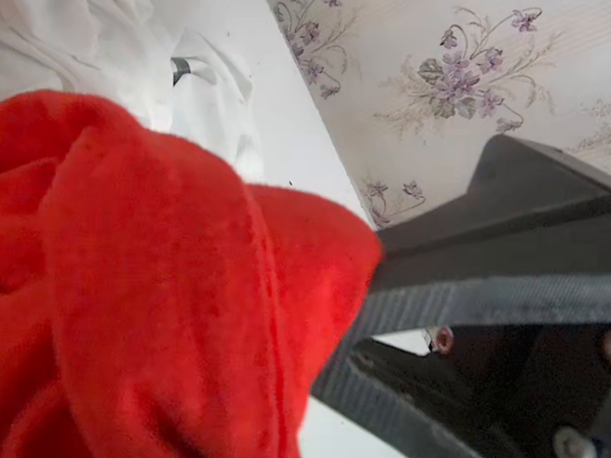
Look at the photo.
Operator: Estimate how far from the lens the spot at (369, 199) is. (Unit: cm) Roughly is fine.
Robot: 69 cm from the camera.
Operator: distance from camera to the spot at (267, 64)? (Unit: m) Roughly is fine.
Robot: The depth is 0.50 m.
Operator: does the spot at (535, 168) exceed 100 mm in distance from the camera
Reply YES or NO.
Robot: YES
